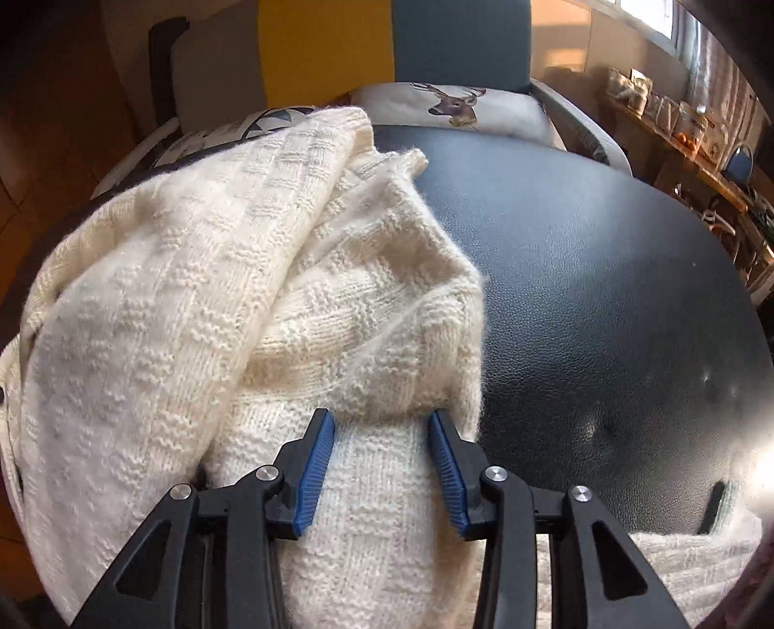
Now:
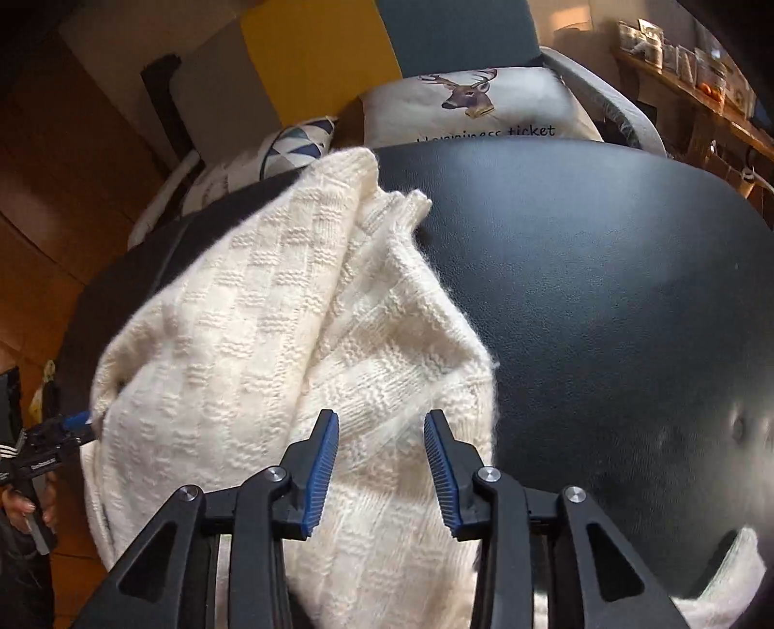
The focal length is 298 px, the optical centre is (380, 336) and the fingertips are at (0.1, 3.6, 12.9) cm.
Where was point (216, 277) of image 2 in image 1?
[203, 174]
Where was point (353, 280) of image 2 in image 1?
[344, 211]
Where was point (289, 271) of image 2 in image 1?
[282, 179]
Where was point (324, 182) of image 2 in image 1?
[319, 125]
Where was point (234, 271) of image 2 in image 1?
[224, 173]
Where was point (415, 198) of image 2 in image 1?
[415, 154]
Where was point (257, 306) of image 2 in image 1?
[246, 198]
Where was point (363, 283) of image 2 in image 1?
[355, 212]
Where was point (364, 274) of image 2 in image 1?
[357, 205]
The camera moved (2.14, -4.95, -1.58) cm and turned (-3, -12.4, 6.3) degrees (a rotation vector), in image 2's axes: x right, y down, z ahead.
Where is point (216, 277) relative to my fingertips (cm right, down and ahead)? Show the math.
In image 1: (203, 174)
Lens distortion: too large to triangulate
Depth: about 16.8 cm
Right of the camera: about -10.6 cm
Down from the camera: about -3.8 cm
From the fingertips = (right, down, depth) - fingertips = (-10.6, -3.8, 16.8) - (0.1, 3.6, 12.9) = (-10.7, -7.4, 3.9) cm
Between the fingers? no
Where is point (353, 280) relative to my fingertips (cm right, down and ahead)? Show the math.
In image 1: (344, 211)
Lens distortion: too large to triangulate
Depth: about 17.7 cm
Right of the camera = (x - centre x) * depth / focal length = (353 - 380) * 17.7 / 298 = -1.6 cm
Down from the camera = (y - centre y) * depth / focal length = (280 - 336) * 17.7 / 298 = -3.3 cm
From the fingertips = (right, down, depth) - fingertips = (-1.6, -3.3, 17.7) - (0.1, 3.6, 12.9) = (-1.7, -6.9, 4.8) cm
Between the fingers? no
